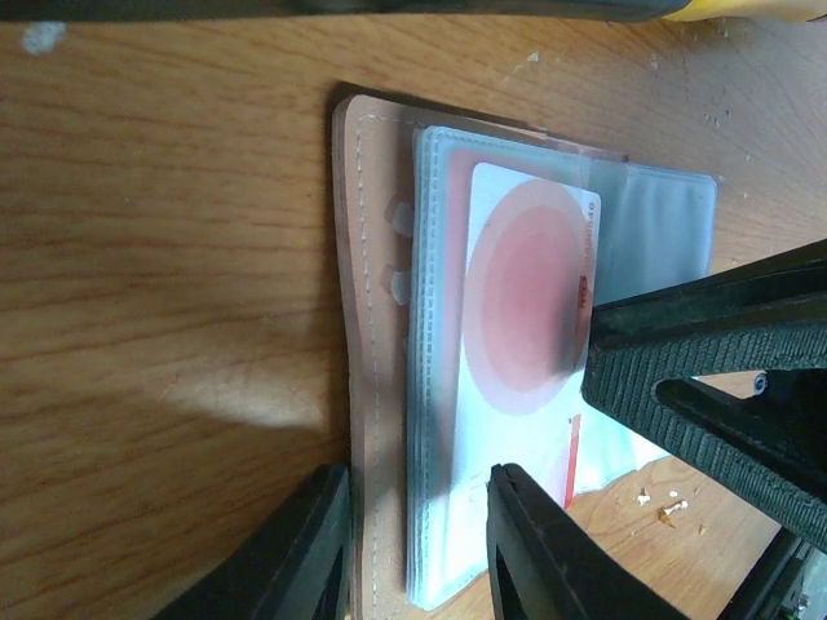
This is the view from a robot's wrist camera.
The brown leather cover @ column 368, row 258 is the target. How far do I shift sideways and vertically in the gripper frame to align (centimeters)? Left 0.9 centimeters, up 4.2 centimeters
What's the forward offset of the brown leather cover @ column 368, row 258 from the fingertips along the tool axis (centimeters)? About 1.4 centimeters
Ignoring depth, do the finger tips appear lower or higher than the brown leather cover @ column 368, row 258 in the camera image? Lower
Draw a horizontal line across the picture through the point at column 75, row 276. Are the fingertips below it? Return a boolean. True
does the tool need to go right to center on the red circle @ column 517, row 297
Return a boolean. True
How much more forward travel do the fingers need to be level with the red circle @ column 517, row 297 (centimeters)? About 2.7 centimeters
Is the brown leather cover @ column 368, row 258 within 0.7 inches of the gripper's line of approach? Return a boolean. False
